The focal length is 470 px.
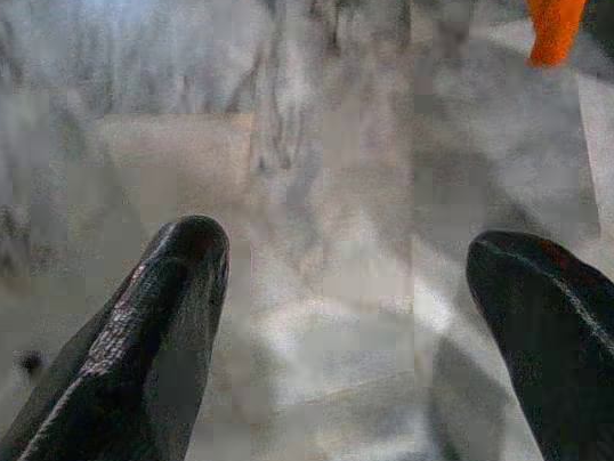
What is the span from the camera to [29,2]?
3.654ft

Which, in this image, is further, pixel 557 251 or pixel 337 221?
pixel 337 221

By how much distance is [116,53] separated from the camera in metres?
1.004

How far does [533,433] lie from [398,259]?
0.682m

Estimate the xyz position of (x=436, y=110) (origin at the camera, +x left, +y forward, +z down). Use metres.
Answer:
(-0.241, 0.846, -0.224)

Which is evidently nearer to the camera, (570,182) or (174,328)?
(174,328)

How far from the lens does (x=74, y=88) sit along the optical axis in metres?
0.983

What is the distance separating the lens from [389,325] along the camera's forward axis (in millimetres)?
716

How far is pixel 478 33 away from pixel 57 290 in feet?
3.048

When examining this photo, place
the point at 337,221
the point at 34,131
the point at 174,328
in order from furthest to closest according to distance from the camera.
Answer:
1. the point at 34,131
2. the point at 337,221
3. the point at 174,328

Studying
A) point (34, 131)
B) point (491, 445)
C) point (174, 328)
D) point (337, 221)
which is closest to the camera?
point (174, 328)

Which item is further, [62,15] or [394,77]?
[62,15]

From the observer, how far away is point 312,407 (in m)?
0.691

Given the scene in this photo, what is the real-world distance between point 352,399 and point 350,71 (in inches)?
23.75

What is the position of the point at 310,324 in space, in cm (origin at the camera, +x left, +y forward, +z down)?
(-0.7, 73.1, 14.8)

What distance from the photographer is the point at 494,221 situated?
75.6 cm

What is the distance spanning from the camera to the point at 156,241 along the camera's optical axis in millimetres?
88

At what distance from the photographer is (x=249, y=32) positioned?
0.972 meters

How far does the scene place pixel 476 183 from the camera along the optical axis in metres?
0.789

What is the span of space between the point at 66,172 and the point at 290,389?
1.964 ft

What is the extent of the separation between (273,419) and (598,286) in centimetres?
68.7

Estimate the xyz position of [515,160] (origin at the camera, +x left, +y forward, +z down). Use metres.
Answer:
(-0.368, 0.798, -0.124)

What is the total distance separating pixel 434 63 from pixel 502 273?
888mm
